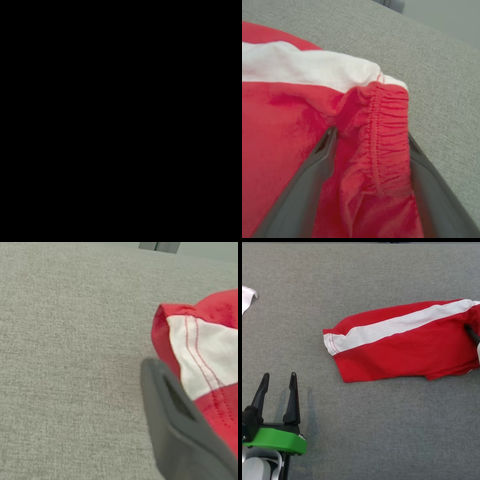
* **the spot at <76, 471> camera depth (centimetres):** 17.6
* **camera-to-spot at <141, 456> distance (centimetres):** 19.1
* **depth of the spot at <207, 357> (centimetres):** 20.4
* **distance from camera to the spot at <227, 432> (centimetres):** 19.8
